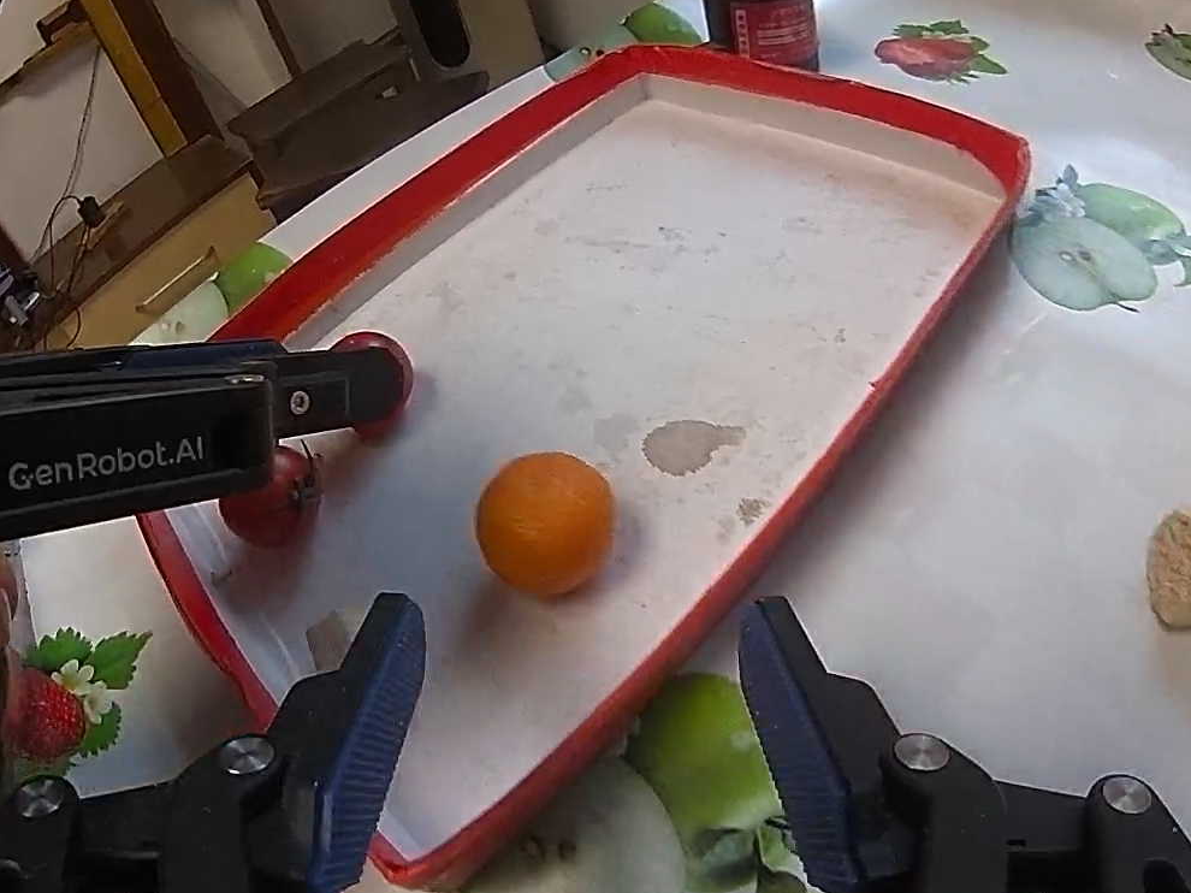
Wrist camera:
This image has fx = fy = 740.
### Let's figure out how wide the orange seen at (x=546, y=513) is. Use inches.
about 1.3 inches

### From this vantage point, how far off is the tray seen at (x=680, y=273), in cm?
about 25.6 centimeters

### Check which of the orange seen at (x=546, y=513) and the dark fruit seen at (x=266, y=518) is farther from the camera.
the dark fruit

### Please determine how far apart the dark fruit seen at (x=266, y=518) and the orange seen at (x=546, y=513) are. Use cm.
about 8.9 centimeters

